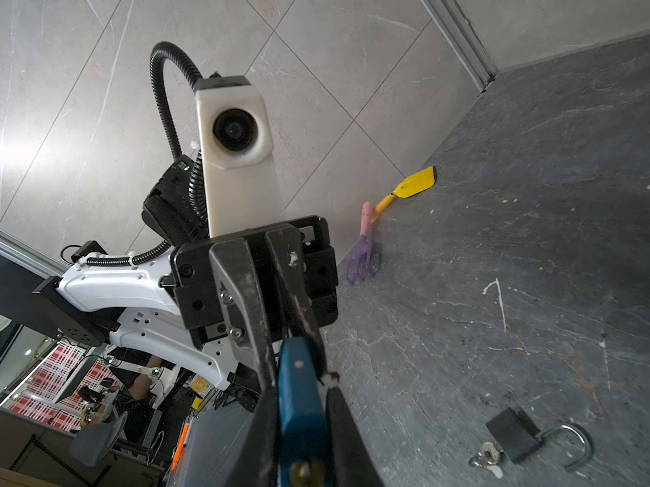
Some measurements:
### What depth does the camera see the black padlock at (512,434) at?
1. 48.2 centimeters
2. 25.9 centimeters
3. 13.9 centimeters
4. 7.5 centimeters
2

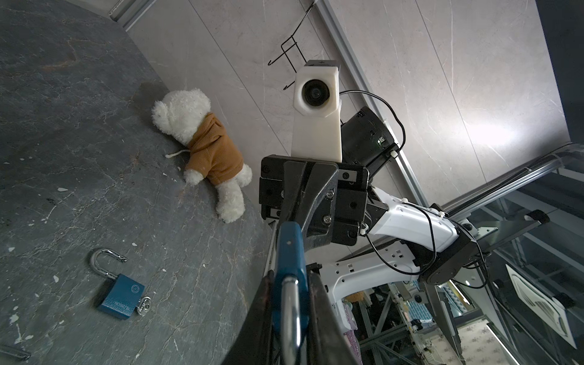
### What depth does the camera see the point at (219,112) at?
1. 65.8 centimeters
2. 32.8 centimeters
1

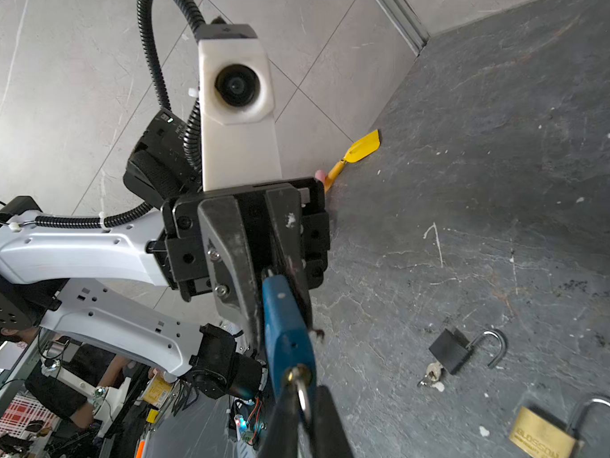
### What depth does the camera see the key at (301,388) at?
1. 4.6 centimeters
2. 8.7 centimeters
2

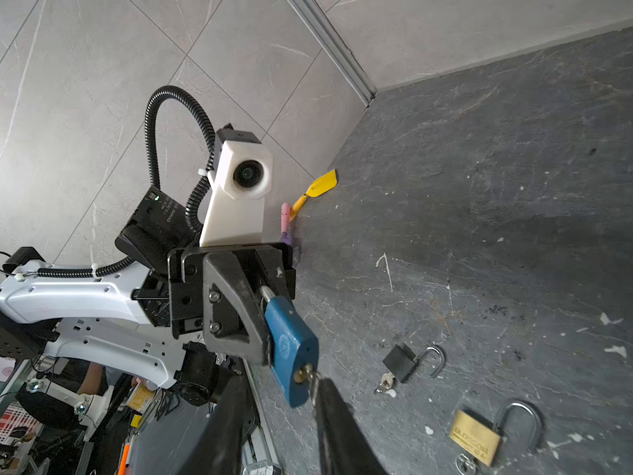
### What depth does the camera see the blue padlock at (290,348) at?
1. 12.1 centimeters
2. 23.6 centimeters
1

